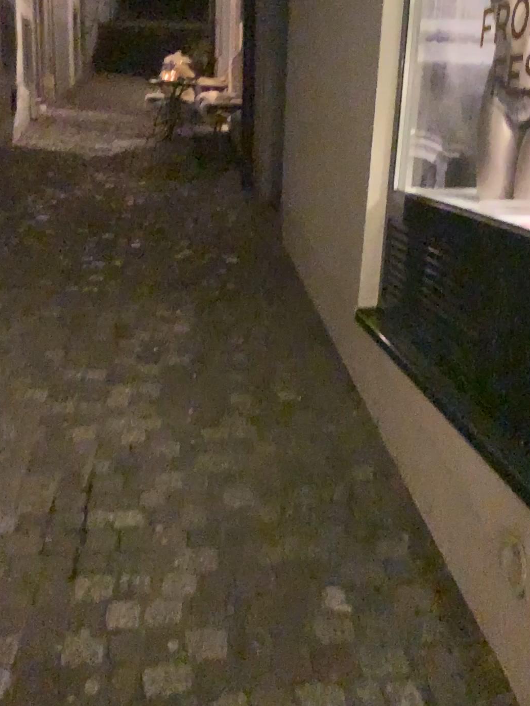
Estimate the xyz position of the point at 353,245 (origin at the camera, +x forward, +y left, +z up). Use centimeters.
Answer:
(325, -35, 43)

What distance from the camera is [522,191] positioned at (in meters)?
2.57

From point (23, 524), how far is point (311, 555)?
33.0 inches

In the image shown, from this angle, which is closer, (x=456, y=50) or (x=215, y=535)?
(x=215, y=535)

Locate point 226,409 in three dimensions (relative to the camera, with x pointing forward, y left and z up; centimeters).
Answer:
(312, 15, -22)

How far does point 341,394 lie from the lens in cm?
326

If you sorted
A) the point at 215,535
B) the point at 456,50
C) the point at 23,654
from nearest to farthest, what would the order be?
the point at 23,654 < the point at 215,535 < the point at 456,50

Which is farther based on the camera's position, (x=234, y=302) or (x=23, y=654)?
(x=234, y=302)

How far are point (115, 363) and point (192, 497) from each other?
117 centimetres

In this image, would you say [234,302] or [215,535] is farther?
[234,302]

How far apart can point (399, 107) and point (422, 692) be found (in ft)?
6.71

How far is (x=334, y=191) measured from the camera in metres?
3.51

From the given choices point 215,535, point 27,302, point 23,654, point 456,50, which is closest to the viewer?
point 23,654

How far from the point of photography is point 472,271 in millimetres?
2188

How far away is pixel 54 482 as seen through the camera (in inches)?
101

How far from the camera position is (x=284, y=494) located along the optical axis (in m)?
2.55

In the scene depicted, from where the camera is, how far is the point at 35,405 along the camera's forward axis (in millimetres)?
3089

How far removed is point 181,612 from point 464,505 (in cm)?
75

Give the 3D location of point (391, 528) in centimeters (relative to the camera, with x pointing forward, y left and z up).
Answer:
(239, -37, -51)

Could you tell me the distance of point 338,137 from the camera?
136 inches

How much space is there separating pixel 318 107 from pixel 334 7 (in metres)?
0.63

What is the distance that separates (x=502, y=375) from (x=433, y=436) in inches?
12.8

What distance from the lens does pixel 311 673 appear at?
1.83 metres
